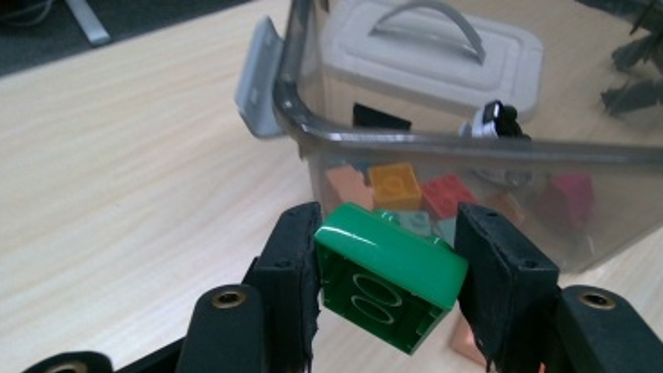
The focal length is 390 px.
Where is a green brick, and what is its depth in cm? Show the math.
Pixel: (388, 274)
Edge pixels: (316, 235), (447, 311)
Size in the image = √((447 − 316)² + (311 − 235)²) = 151 px
Physical size ≈ 3.3 cm
Depth = focal length × physical size / size in the image = 390 × 3.3 / 151 = 8.5 cm
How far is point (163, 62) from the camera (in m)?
0.384
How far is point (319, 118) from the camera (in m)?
0.154
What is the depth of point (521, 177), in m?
0.172
